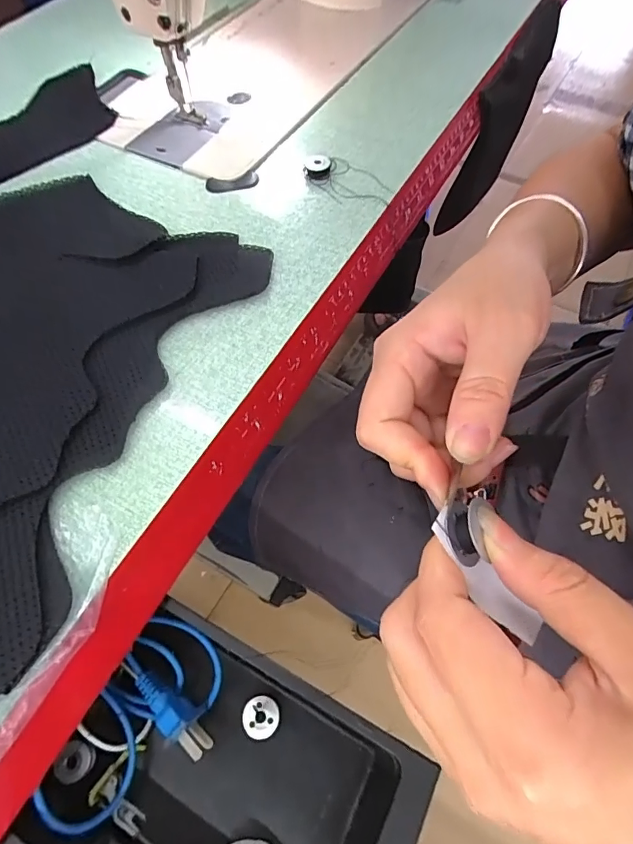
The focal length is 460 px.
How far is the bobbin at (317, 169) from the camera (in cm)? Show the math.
Opposite edges: (303, 167), (331, 167)
Real size ≈ 2.3 cm
Size in the image = 331 − 303 = 28 px
Distance from the camera = focal length × real size / size in the image = 460 × 2.3 / 28 = 37.8 cm
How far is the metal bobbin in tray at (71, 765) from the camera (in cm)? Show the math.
Opposite edges: (86, 743), (60, 784)
Real size ≈ 2.8 cm
Size in the image = √((86 − 60)² + (784 − 743)²) = 49 px
Distance from the camera = focal length × real size / size in the image = 460 × 2.8 / 49 = 26.3 cm
